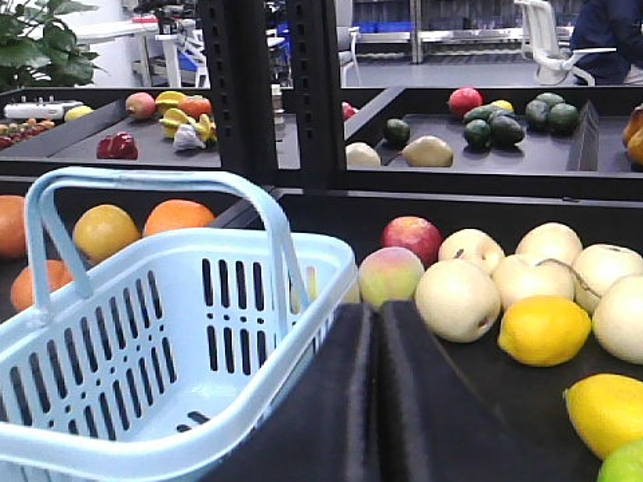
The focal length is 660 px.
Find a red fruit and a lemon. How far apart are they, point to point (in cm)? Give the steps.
Red fruit: pixel (464, 98), depth: about 158.6 cm
Lemon: pixel (616, 410), depth: about 48.6 cm
Offset in the image plane: about 37.9 cm
Depth offset = 158.6 - 48.6 = 110.0 cm
Distance = sqrt(offset in the image plane^2 + depth offset^2) = sqrt(37.9^2 + 110.0^2) = 116.3 cm
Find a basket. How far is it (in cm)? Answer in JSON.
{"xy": [98, 400], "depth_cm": 51.0}
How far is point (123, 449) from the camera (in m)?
0.31
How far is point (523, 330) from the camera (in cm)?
61.2
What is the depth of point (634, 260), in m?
0.70
